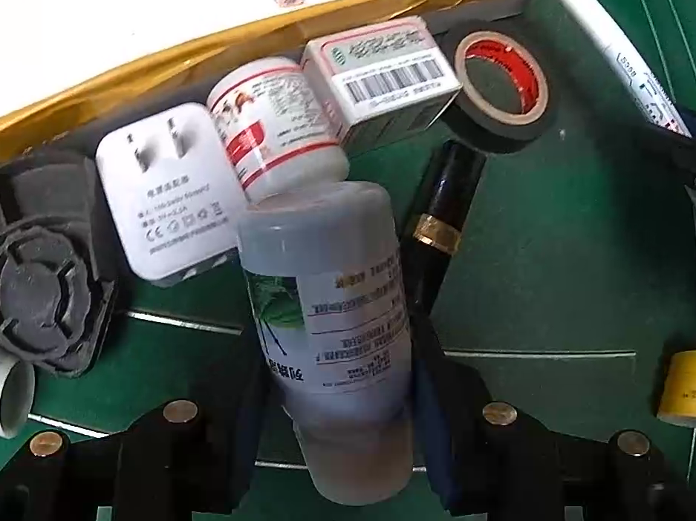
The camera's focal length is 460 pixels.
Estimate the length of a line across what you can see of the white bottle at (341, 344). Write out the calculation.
Real span ≈ 3.1 cm
Opposite edges: (266, 359), (408, 331)
Span in the image = √((408 - 266)² + (359 - 331)²) = 145 px
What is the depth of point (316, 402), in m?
0.089
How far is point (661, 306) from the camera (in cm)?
19.0
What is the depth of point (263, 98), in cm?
13.9
